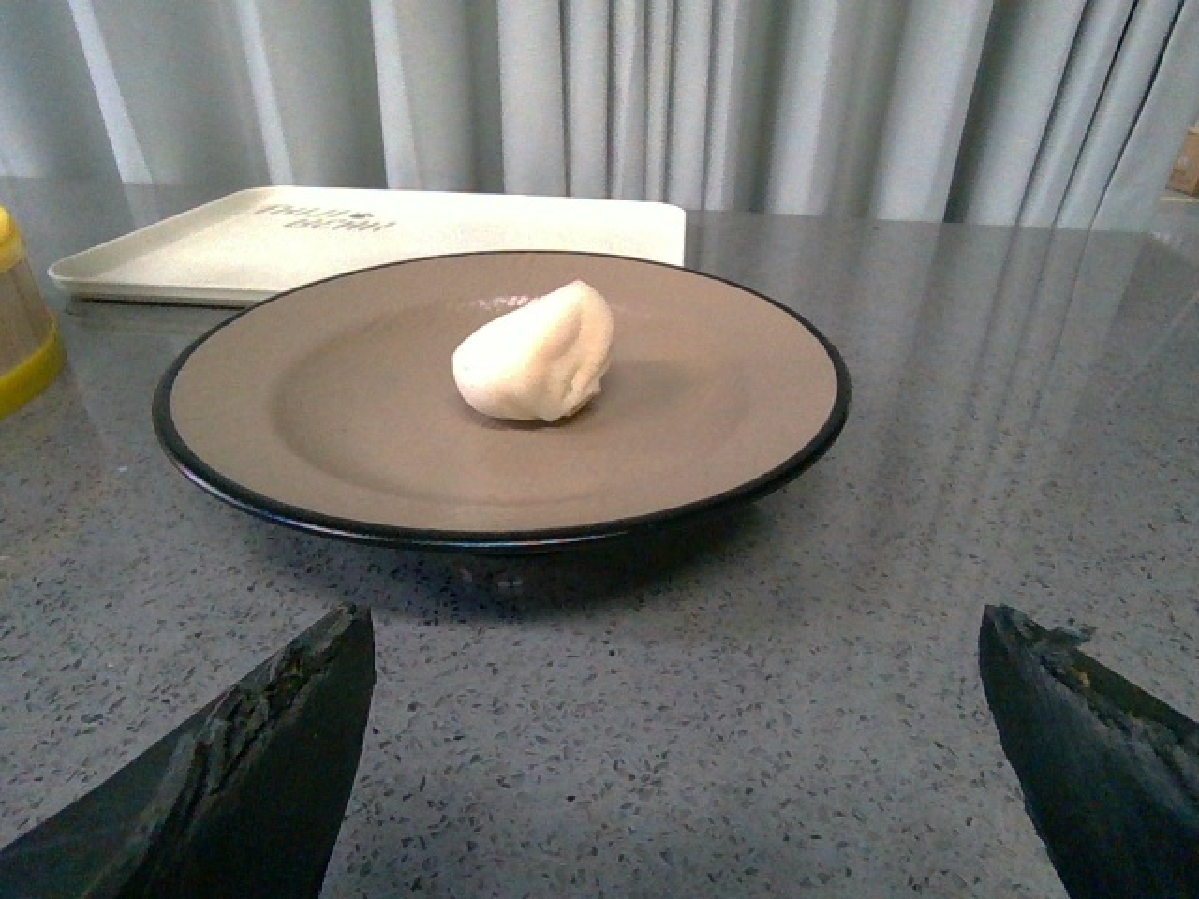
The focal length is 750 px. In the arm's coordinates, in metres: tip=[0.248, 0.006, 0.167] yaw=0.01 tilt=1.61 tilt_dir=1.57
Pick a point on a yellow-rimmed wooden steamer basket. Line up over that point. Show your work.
Yellow-rimmed wooden steamer basket: pixel (30, 347)
Where the gripper would land: below the image
Gap right in the image ≈ -0.262 m
Gap up in the image ≈ 0.238 m
Image right, in the arm's axes = (cos(yaw), sin(yaw)) = (cos(0.01), sin(0.01)) = (1.000, 0.010)
Image up, in the arm's axes = (-sin(yaw), cos(yaw)) = (-0.010, 1.000)
Move = gap right × image right + gap up × image up = -0.262 × (1.000, 0.010) + 0.238 × (-0.010, 1.000) = (-0.264, 0.235) m
New position = tip + move = (0.248, 0.006) + (-0.264, 0.235) = (-0.016, 0.241) m
Length of the move = √((-0.264)² + 0.235²) = 0.353 m
Already lined up (within 0.02 m)? 0.353 ≥ 0.02, so no
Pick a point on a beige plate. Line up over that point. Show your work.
Beige plate: pixel (319, 412)
Where the gripper would land: below the image
Gap right in the image ≈ -0.105 m
Gap up in the image ≈ 0.158 m
Image right, in the arm's axes = (cos(yaw), sin(yaw)) = (cos(0.01), sin(0.01)) = (1.000, 0.010)
Image up, in the arm's axes = (-sin(yaw), cos(yaw)) = (-0.010, 1.000)
Move = gap right × image right + gap up × image up = -0.105 × (1.000, 0.010) + 0.158 × (-0.010, 1.000) = (-0.107, 0.157) m
New position = tip + move = (0.248, 0.006) + (-0.107, 0.157) = (0.141, 0.163) m
Length of the move = √((-0.107)² + 0.157²) = 0.190 m
Already lined up (within 0.02 m)? 0.190 ≥ 0.02, so no
